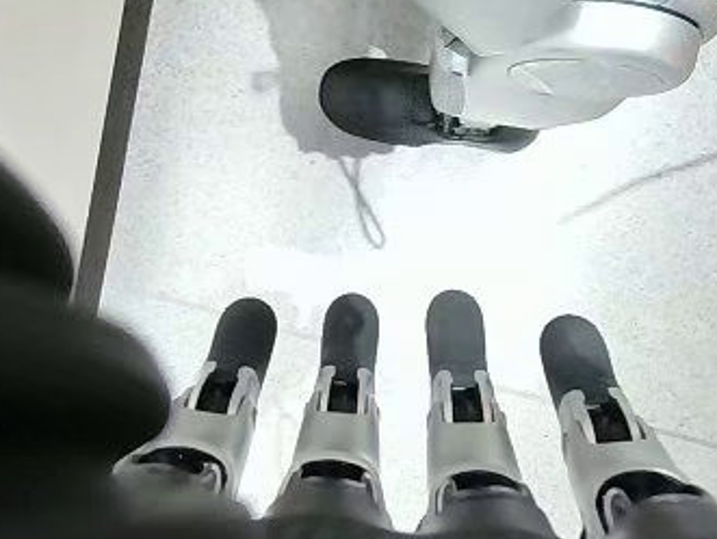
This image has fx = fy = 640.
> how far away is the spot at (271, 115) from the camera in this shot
53.6 centimeters
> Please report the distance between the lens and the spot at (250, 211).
54.1 centimeters
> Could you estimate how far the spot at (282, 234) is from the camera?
54.1 centimeters
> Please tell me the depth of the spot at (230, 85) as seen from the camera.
53.6 centimeters
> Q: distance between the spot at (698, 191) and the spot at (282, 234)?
32.9 centimeters
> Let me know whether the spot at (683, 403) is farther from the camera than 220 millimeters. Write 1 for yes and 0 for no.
1
